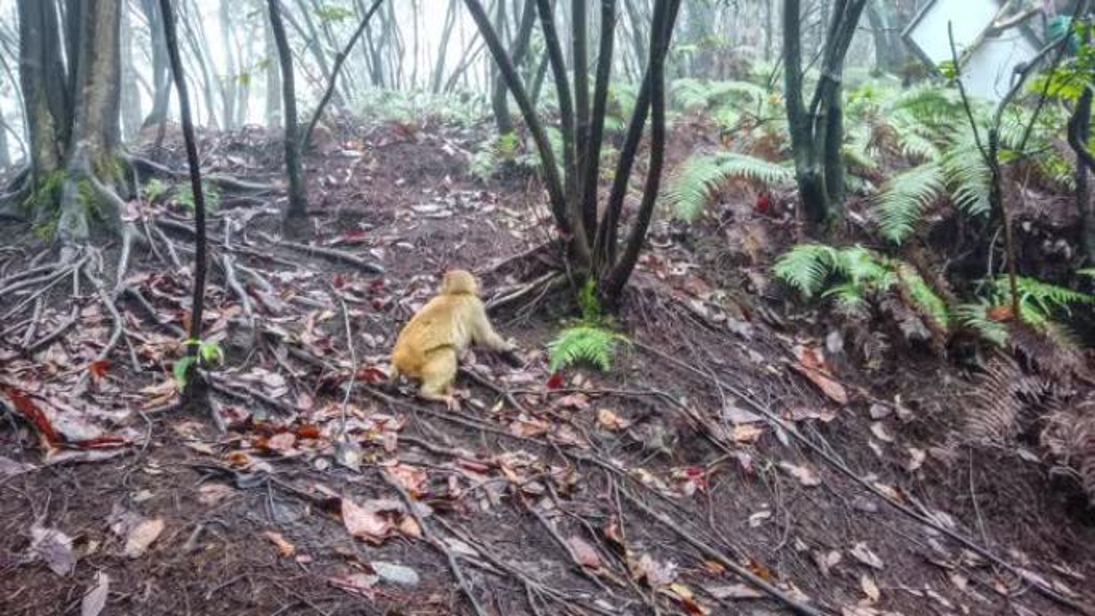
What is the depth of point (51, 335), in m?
4.449
